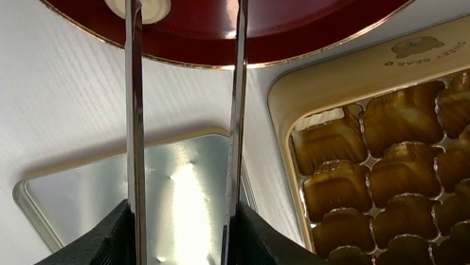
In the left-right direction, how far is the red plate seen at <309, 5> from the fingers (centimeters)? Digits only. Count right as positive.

7.5

